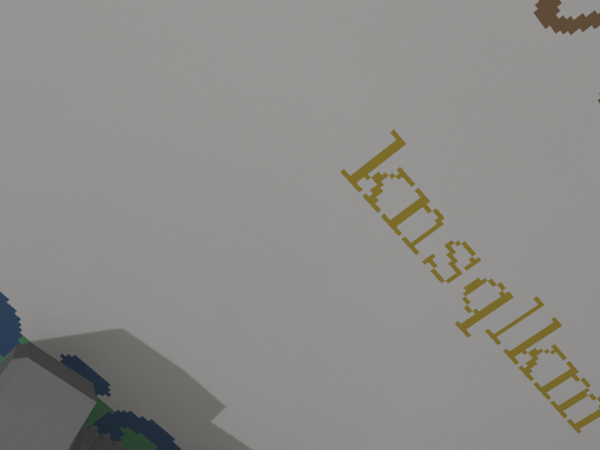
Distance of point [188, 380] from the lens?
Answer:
11.0 centimetres
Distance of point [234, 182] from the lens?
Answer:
9.8 centimetres
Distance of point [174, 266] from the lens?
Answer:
10.3 centimetres
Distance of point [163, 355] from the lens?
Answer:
10.9 centimetres
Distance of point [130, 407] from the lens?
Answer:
11.3 centimetres
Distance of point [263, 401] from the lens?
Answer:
11.1 centimetres
